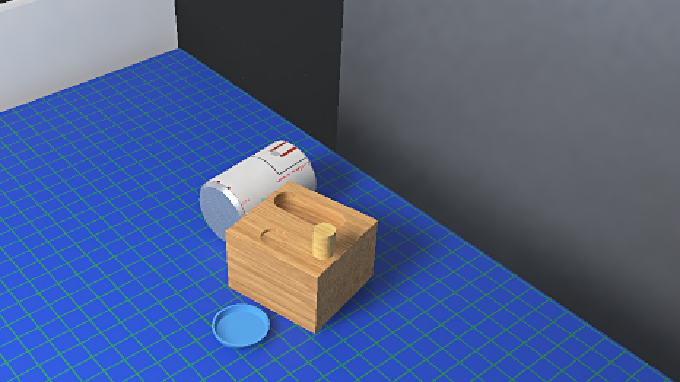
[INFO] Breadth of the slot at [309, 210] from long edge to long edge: 3 centimetres
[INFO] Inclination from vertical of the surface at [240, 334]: 90 degrees
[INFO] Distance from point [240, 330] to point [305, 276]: 9 centimetres
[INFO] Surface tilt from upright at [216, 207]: 0 degrees
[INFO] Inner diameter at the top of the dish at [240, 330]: 5 centimetres
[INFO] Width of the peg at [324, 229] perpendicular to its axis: 2 centimetres
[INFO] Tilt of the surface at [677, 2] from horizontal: 90 degrees
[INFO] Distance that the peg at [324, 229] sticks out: 3 centimetres
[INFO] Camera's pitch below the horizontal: 37 degrees
